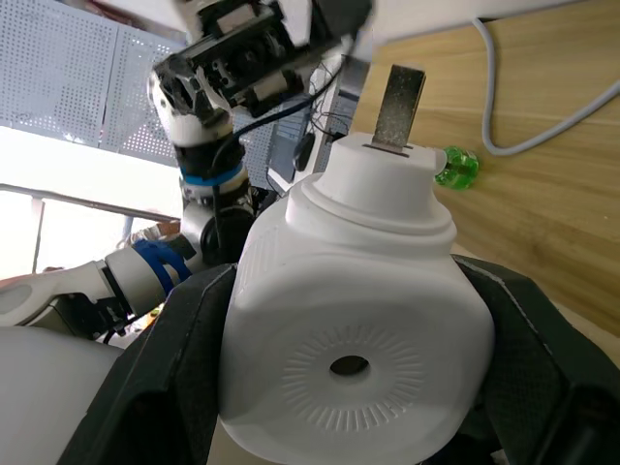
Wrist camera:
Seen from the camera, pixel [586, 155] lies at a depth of 296 mm.
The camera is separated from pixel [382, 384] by 81 mm.
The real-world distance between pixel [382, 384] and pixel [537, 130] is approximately 350 mm.
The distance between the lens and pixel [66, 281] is 325 mm.
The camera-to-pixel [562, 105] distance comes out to 324 mm.
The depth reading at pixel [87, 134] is 1222 mm.
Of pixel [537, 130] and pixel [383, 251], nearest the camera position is pixel [383, 251].
